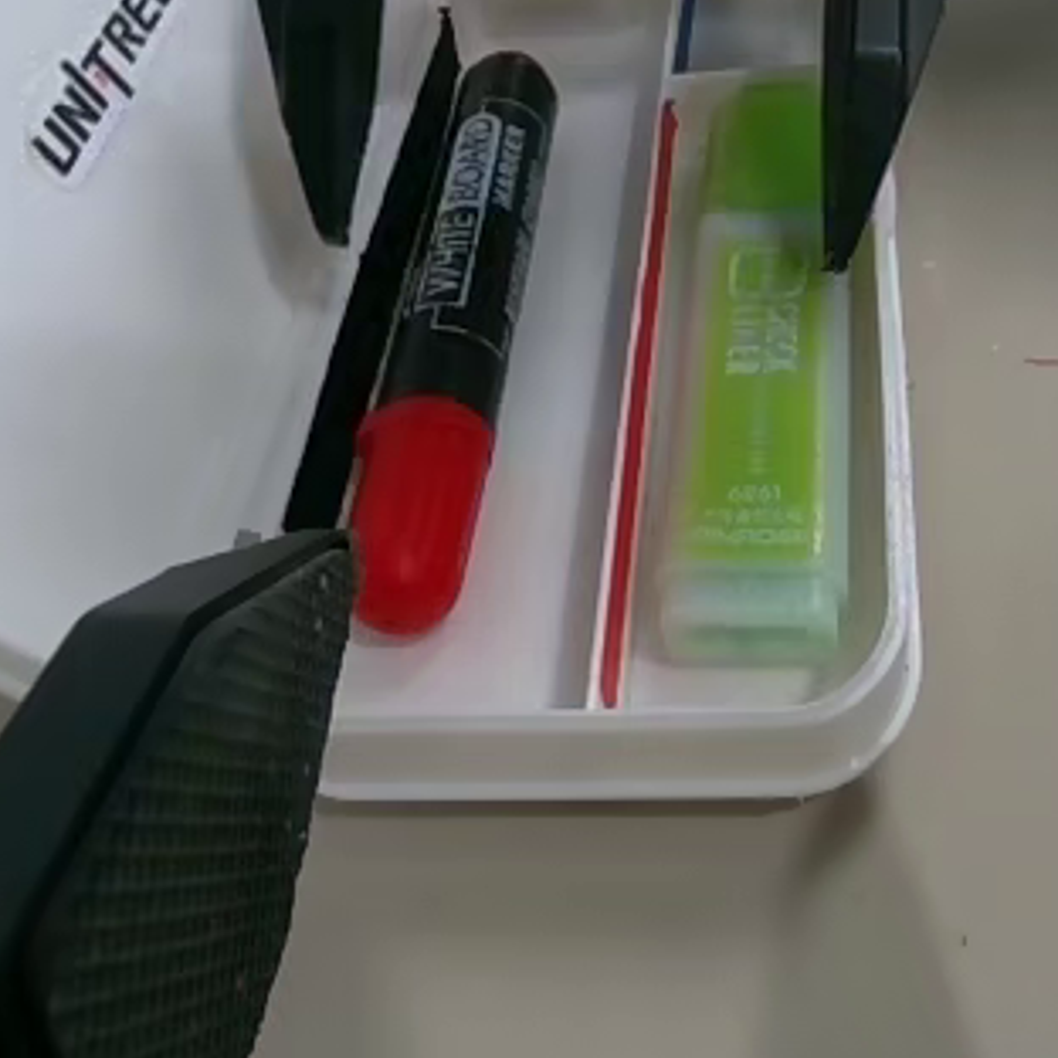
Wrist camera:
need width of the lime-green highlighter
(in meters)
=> 0.021 meters
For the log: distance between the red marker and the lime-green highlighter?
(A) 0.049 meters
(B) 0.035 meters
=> A
